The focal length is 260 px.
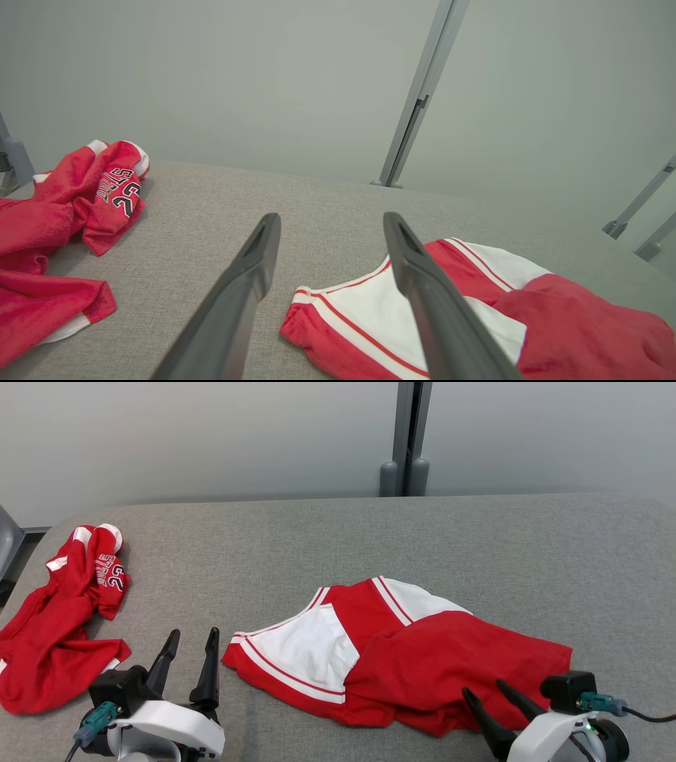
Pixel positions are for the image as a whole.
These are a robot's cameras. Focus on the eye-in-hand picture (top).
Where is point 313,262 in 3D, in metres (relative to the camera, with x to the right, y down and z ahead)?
(-0.024, 0.082, 0.272)

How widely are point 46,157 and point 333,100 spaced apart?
28.69 inches

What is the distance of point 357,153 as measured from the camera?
72.7 centimetres

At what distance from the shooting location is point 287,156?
703 mm

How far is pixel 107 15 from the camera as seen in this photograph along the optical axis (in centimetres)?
48.6

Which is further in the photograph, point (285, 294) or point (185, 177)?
point (185, 177)

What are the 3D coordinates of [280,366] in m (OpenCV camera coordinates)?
(-0.040, 0.132, 0.185)

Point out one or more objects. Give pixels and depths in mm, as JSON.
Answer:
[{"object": "garment", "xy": [554, 328], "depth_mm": 183}]

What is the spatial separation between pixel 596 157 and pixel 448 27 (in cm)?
67.3

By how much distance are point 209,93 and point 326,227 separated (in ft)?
1.532

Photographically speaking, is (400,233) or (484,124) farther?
(484,124)

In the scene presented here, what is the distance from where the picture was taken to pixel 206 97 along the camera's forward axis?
0.598 metres

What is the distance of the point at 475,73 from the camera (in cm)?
65.3

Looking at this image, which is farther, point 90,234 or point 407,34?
point 407,34

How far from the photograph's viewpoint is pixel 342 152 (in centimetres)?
71.9

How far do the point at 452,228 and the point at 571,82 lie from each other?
25.12 inches

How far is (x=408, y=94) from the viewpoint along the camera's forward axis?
25.97 inches

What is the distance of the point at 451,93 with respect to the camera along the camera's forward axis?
676 mm
